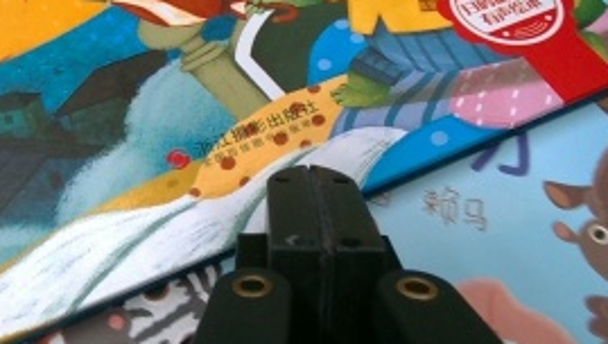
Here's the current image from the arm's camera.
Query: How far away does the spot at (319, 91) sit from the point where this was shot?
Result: 11.1 centimetres
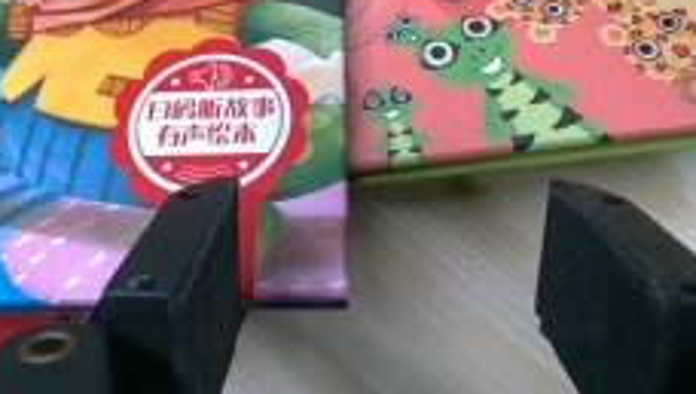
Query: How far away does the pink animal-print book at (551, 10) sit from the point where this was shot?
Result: 14.1 centimetres
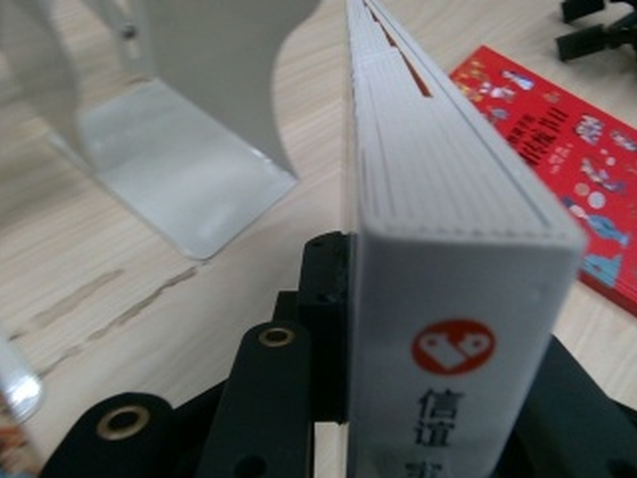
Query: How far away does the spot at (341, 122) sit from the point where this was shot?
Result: 31.9 centimetres
